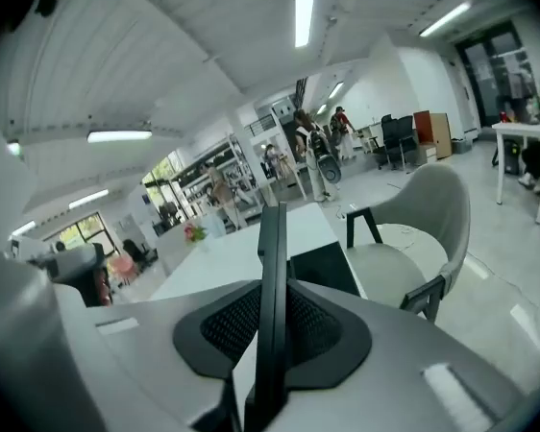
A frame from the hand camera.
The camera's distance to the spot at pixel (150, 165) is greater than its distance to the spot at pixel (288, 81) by 1.12 meters.
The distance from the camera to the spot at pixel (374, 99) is 2.57 meters.
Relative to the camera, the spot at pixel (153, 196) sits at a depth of 5.30 meters.
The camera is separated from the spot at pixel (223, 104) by 2.91 meters.
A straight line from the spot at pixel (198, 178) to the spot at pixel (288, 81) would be 3.17 meters long.
